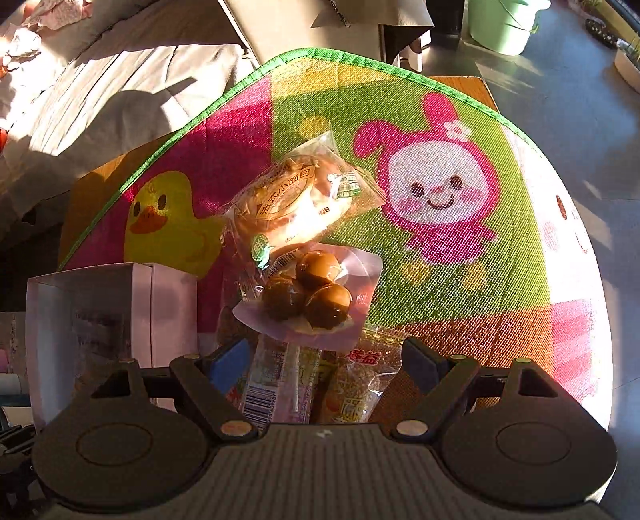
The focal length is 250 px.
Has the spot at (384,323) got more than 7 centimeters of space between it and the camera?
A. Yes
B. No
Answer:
A
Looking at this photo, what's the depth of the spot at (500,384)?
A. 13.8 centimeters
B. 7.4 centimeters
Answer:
B
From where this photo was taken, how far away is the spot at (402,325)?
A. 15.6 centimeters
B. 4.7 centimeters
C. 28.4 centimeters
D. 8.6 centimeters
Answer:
A
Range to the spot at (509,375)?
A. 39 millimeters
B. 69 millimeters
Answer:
B
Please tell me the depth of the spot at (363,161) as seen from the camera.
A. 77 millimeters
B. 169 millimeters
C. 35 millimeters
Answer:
B
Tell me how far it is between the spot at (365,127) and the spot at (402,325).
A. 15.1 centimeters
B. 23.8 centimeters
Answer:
A
